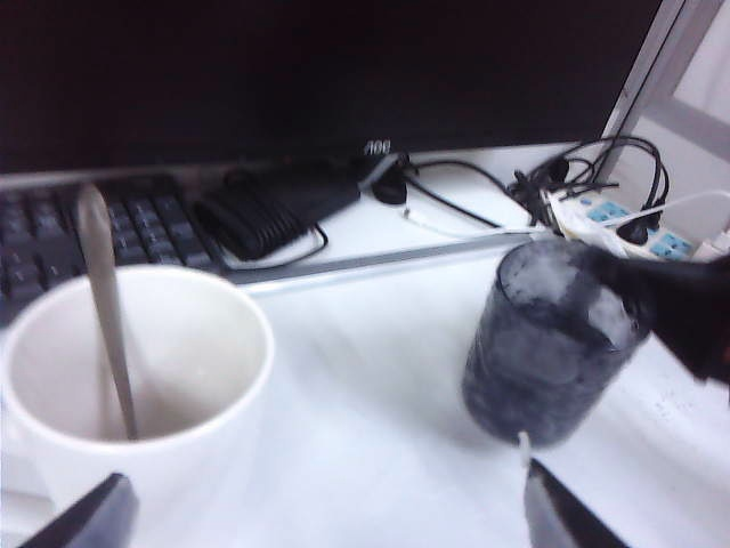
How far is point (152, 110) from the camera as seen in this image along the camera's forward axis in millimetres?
317

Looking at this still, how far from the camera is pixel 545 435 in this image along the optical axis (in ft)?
0.94

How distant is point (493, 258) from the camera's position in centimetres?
49.4

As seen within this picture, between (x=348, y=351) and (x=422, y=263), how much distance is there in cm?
12.7

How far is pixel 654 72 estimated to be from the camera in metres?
0.69

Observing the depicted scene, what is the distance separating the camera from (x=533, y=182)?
0.67 meters

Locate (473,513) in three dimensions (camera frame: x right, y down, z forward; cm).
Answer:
(5.5, 13.1, 28.7)

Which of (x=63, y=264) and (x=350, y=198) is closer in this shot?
(x=63, y=264)

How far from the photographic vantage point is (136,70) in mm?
298

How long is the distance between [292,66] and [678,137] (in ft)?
1.88

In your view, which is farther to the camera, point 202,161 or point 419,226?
point 419,226

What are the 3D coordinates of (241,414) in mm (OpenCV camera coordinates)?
(-43, 45, 167)

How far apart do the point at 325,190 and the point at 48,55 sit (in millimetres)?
238

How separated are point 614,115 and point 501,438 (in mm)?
593

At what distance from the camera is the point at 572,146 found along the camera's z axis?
2.309ft

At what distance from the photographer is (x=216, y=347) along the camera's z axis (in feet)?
0.73

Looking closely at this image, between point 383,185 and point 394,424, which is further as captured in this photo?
point 383,185

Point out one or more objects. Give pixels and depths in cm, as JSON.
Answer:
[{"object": "white cup", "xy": [138, 365], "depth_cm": 22.4}, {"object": "metal spoon", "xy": [106, 309], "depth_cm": 19.6}, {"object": "keyboard", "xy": [149, 223], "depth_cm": 38.1}, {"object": "power strip", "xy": [598, 212], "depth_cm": 66.2}]
